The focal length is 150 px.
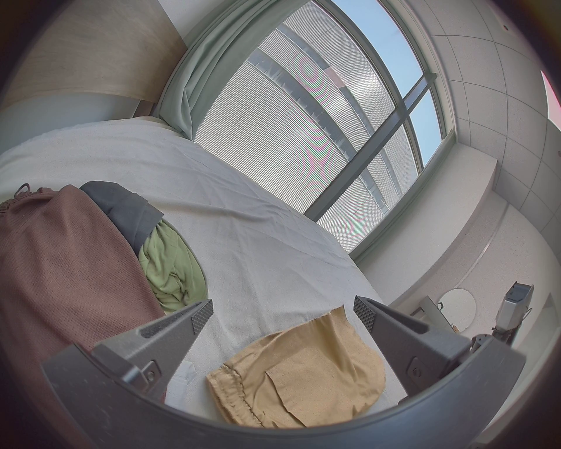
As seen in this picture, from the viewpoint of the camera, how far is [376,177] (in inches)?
59.73

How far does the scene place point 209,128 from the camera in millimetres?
867

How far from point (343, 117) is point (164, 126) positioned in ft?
4.51

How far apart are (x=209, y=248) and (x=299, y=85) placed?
1.25 m

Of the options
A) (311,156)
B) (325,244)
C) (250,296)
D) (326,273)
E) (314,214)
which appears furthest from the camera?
(314,214)

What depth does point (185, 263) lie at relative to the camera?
200mm

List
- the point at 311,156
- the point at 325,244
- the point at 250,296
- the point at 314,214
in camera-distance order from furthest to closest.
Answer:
the point at 314,214, the point at 311,156, the point at 325,244, the point at 250,296

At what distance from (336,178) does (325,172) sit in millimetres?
160

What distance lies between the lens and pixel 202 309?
78 mm

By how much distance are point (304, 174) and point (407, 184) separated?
1668 millimetres

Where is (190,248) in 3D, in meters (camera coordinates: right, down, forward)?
(-0.158, 0.041, 0.239)

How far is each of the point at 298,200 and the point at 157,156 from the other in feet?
4.08

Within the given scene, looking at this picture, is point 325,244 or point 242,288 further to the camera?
point 325,244

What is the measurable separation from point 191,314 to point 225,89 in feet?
3.89

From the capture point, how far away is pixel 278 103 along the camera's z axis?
90.6cm

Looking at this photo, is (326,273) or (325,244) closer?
(326,273)

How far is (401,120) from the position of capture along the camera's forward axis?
110.9cm

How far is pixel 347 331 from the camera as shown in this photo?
0.38 meters

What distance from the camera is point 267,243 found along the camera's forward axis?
0.49 m

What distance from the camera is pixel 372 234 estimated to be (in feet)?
6.17

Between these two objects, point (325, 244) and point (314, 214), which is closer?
point (325, 244)

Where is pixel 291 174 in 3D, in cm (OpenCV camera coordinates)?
(9.7, -44.0, 129.3)

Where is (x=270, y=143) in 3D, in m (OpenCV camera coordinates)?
(-0.079, -0.623, 1.069)
